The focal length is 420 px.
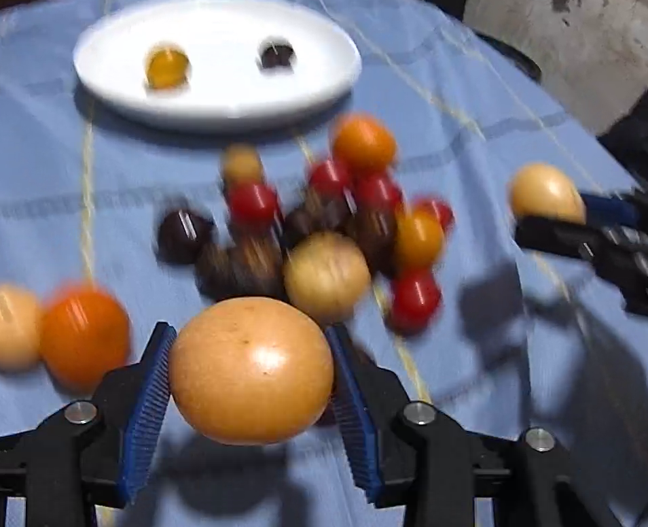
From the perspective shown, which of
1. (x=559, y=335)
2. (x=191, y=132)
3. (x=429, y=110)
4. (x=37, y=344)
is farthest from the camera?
(x=429, y=110)

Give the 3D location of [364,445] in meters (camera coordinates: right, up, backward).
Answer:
(0.009, -0.035, -0.075)

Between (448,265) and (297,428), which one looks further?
(448,265)

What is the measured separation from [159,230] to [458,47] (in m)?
0.459

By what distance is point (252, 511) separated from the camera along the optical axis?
15.4cm

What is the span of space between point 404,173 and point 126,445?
277 millimetres

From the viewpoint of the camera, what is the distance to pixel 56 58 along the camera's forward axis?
33.1 centimetres

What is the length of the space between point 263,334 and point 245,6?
1.407 feet

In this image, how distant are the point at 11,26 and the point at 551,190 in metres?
0.615

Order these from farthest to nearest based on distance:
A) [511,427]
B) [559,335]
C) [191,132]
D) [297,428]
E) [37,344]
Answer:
[191,132] > [559,335] > [511,427] > [37,344] > [297,428]

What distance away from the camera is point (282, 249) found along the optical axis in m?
0.217

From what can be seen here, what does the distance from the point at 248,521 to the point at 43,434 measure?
121 millimetres

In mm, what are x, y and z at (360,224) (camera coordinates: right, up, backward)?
(19, 20, -219)

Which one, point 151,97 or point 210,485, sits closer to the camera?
point 210,485

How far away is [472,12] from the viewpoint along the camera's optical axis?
152.5cm

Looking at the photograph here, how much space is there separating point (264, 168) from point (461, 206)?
0.145 m

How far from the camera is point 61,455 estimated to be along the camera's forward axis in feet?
0.184

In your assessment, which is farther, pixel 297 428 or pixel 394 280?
pixel 394 280

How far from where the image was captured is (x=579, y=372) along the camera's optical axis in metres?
0.224

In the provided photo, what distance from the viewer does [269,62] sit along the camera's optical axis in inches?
13.49

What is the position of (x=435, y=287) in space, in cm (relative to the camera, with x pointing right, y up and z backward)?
(5.9, -1.3, -21.4)

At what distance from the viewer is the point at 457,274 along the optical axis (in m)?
0.255

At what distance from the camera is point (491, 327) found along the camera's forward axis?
0.233 meters
